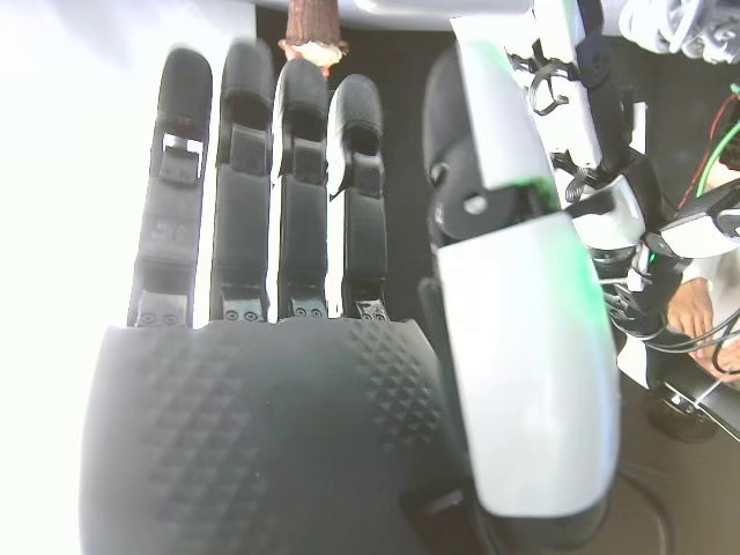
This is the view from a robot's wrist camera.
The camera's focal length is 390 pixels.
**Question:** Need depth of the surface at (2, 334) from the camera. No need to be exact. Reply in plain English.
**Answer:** From the lens, the surface at (2, 334) is about 36 cm away.

